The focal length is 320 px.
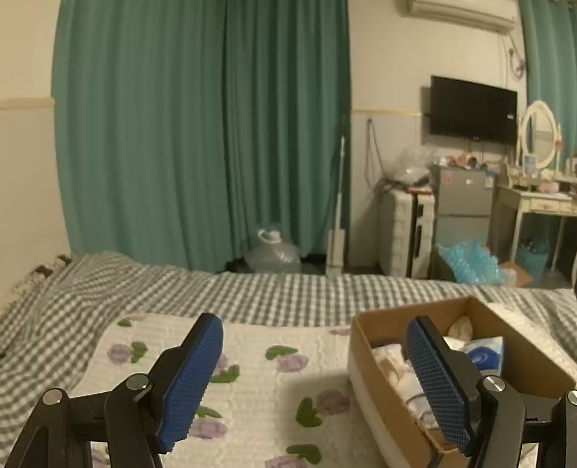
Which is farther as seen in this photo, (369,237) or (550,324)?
(369,237)

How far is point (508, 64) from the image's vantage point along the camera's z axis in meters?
1.706

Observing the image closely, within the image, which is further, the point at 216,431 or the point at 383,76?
the point at 383,76

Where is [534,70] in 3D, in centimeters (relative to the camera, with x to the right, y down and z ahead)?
(185.5, -127.9, 162.5)

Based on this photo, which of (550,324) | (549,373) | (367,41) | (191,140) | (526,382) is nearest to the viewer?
(549,373)

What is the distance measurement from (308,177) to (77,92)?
1683 millimetres

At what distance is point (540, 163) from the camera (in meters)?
1.786

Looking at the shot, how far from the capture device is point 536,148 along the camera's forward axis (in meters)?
1.777

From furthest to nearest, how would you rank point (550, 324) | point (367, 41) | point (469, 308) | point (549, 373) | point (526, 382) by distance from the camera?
point (367, 41), point (550, 324), point (469, 308), point (526, 382), point (549, 373)

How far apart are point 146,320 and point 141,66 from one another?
45.61 inches

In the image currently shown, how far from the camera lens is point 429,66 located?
1840 mm

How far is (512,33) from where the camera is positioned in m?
1.628

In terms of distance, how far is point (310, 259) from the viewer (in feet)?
7.893

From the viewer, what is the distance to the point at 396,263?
1.871 metres

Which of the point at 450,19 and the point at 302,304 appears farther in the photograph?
the point at 450,19

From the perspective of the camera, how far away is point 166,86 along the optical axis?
4.480ft

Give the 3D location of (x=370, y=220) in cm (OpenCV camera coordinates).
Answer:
(58.9, -10.0, 221.3)

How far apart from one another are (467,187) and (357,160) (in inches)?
30.81

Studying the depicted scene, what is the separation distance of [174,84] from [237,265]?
1.210 meters

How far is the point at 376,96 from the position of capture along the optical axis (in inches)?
78.19

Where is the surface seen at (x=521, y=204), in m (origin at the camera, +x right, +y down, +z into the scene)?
(1.477, -0.194, 1.606)

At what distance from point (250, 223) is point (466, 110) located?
180.1cm

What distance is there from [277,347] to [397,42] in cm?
219.4
